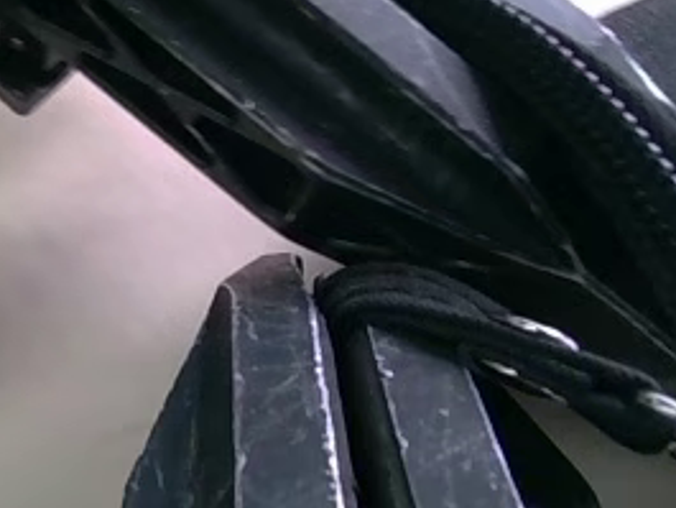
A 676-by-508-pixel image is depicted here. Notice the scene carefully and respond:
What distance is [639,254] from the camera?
0.273 feet

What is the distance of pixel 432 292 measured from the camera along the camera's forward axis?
83 millimetres

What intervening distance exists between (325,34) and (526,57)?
1.7 cm

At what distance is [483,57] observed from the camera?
8.9 cm

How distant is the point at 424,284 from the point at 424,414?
0.66 inches

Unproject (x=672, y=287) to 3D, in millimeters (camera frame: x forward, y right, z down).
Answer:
(82, 26, 2)

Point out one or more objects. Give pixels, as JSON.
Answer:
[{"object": "black zipper pull cord", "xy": [437, 310]}]

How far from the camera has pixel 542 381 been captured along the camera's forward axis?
8.1cm

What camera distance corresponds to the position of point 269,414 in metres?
0.067

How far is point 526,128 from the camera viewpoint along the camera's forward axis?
0.088 meters

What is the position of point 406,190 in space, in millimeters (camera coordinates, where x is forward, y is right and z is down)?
(86, 6, -5)

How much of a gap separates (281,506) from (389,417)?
11 millimetres

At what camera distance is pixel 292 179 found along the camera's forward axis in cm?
8.9

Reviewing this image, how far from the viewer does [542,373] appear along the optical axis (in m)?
0.081
